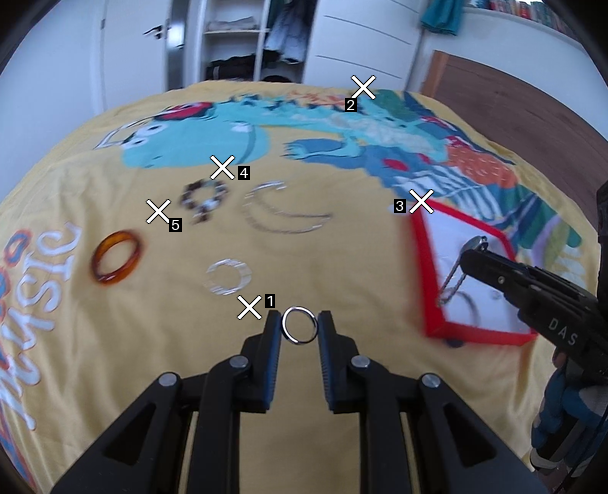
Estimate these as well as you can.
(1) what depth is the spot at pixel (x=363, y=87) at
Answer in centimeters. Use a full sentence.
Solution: The camera sees the spot at pixel (x=363, y=87) at a depth of 127.1 cm.
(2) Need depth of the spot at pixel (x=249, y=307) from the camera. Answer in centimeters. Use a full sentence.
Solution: The picture puts the spot at pixel (x=249, y=307) at a depth of 20.3 cm.
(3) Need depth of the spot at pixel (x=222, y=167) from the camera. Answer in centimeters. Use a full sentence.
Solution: The estimated depth of the spot at pixel (x=222, y=167) from the camera is 34.3 cm.
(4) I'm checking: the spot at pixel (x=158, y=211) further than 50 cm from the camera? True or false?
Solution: false
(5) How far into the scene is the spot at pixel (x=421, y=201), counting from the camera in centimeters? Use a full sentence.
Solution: The distance between the camera and the spot at pixel (x=421, y=201) comes out to 31.8 cm.
